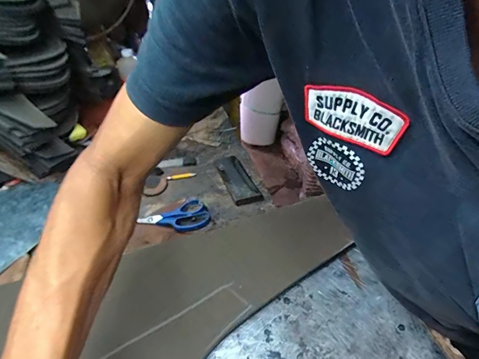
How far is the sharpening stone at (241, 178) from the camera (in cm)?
65.3
